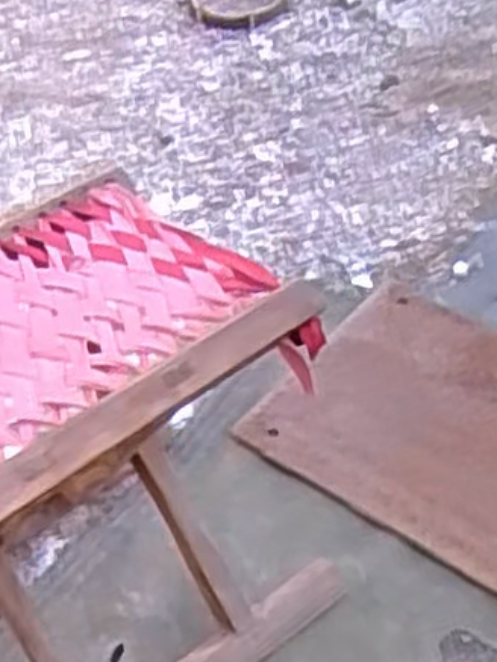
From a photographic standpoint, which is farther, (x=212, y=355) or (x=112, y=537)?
(x=112, y=537)

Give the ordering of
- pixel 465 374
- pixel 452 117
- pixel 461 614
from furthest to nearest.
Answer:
pixel 452 117 > pixel 465 374 > pixel 461 614

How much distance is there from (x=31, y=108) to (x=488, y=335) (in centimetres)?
70.7

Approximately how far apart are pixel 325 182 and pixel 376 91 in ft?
0.65

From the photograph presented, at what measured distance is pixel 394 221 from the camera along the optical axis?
3.889ft

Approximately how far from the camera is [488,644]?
0.82 metres

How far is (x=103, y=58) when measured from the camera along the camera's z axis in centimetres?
146.4

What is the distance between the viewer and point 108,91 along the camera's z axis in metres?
1.41

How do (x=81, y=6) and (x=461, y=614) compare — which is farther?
(x=81, y=6)

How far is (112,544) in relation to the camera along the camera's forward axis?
0.91 meters

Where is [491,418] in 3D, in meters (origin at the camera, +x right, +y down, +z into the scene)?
(0.212, 0.077, 0.958)

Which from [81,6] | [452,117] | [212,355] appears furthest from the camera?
[81,6]

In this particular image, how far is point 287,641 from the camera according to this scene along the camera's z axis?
81.3cm

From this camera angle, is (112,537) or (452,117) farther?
(452,117)

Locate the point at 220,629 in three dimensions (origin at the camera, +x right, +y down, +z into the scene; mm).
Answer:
(-22, 224, 811)

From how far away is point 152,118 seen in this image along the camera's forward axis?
1347 millimetres

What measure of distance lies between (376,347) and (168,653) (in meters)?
0.36

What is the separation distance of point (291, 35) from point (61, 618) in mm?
888

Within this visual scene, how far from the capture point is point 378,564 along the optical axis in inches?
34.21

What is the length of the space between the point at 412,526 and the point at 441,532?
2.3 centimetres

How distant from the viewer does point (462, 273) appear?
1102mm

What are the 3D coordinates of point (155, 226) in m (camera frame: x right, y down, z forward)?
(-0.065, -0.073, 0.740)

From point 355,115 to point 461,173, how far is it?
0.17 metres
